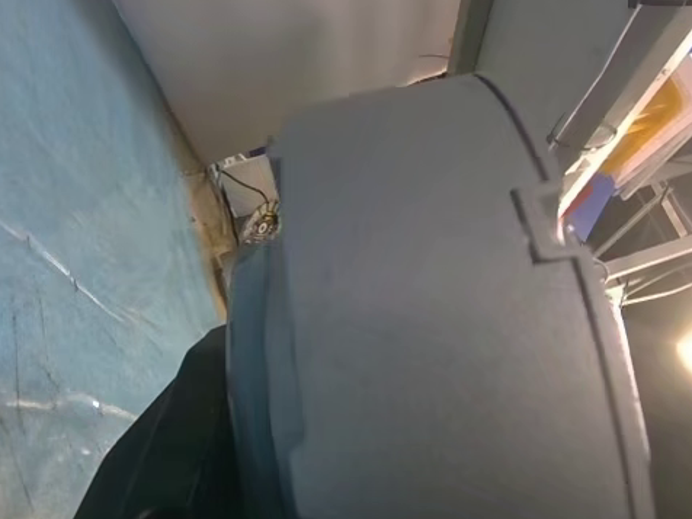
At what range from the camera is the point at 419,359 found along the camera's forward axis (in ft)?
0.198

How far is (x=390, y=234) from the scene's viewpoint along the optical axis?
6.5cm

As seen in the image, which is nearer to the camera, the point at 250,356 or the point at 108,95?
the point at 250,356

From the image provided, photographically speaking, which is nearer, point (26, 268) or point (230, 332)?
point (230, 332)

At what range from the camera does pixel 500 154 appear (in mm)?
69

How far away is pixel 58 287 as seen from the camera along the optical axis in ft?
0.826

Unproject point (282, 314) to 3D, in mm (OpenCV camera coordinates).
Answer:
(-7, 7, 68)

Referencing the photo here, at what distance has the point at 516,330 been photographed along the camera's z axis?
2.39 inches

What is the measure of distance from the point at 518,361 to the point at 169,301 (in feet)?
1.317

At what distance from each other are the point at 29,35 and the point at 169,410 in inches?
12.93

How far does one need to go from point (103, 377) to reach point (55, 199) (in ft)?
0.296

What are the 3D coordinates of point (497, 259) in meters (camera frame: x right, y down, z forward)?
(0.017, 0.000, 0.063)

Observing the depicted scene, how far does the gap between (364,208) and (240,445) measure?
0.032 m

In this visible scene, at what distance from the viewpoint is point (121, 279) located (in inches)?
13.44

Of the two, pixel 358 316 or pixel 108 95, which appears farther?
pixel 108 95

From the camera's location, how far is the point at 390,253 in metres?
0.064

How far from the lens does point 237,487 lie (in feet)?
0.233

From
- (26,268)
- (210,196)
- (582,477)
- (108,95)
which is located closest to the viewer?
(582,477)

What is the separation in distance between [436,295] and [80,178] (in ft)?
1.033

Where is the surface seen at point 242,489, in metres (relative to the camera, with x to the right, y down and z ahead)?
(-0.013, 0.029, 0.071)

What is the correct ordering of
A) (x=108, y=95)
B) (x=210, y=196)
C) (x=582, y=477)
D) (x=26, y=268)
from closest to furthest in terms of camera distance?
1. (x=582, y=477)
2. (x=26, y=268)
3. (x=108, y=95)
4. (x=210, y=196)

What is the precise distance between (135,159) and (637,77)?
406mm

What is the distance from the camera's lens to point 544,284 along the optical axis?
0.062 metres
